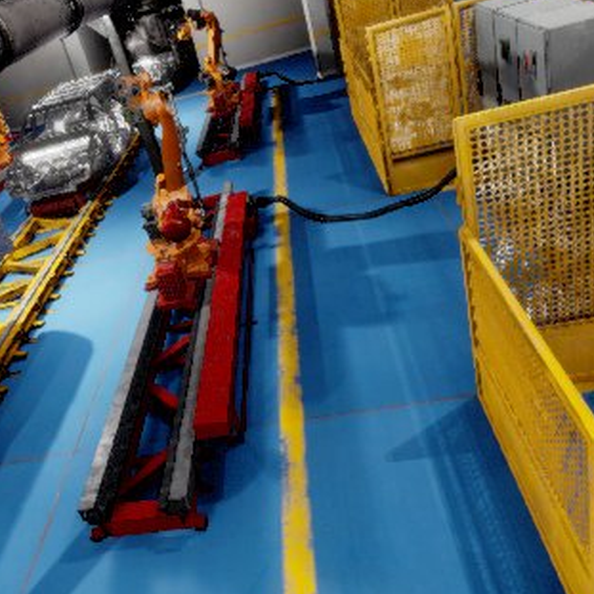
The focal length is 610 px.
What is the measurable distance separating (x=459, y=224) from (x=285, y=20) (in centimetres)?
1313

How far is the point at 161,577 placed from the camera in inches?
167

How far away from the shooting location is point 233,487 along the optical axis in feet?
15.7

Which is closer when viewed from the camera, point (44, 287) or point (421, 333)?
point (421, 333)

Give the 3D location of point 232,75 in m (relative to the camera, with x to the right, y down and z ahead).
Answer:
(-1.45, -4.87, 12.95)

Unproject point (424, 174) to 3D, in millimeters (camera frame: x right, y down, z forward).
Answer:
(1632, -1658, 8395)

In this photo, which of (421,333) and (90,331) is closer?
(421,333)

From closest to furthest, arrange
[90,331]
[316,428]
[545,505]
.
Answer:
[545,505], [316,428], [90,331]

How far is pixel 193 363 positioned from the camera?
554cm

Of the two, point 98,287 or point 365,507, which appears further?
point 98,287

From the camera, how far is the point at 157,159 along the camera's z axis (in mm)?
10213

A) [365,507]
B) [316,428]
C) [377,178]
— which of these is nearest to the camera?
[365,507]

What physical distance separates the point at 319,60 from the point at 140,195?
6.70 metres

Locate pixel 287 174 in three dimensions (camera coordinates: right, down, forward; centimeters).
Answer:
(-21, -205, 1008)

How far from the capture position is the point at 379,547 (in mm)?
4194

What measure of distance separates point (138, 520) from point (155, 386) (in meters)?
1.53

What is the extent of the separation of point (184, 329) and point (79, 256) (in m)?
3.31

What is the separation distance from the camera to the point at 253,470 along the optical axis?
16.1ft

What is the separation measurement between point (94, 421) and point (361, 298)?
117 inches

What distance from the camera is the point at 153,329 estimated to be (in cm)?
640

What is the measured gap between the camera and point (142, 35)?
9.92 metres

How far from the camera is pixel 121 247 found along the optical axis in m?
9.06

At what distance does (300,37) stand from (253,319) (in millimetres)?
14270
